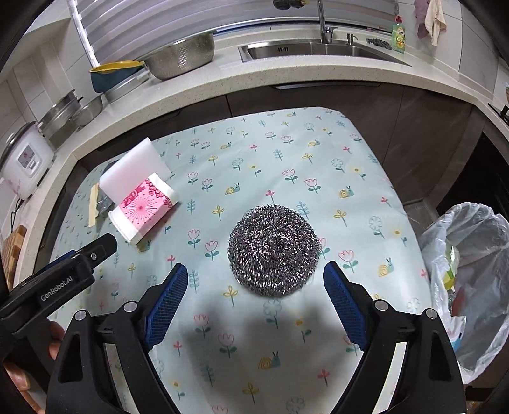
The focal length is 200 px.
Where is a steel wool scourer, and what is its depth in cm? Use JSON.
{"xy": [273, 249], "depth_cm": 14.8}
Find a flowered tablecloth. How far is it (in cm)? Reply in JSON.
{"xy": [318, 153], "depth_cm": 25.4}
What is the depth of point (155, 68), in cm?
43.5
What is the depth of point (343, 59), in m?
0.354
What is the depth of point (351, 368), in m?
0.114
